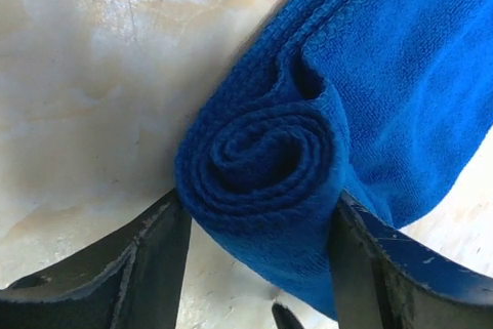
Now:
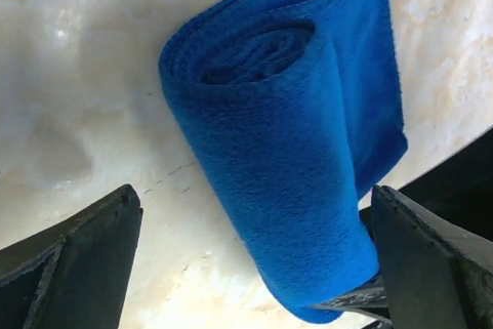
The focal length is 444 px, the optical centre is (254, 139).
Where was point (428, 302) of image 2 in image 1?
on the gripper
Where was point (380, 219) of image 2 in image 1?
on the gripper
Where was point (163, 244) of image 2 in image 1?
out of view
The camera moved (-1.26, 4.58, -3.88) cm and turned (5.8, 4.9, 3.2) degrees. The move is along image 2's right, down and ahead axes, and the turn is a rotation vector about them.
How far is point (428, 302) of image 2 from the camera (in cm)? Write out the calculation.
In image 1: it moves with the camera, so can't triangulate
Depth by eye ≈ 10.0 cm
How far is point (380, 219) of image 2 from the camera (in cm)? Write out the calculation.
In image 1: it moves with the camera, so can't triangulate
Depth by eye ≈ 13.7 cm
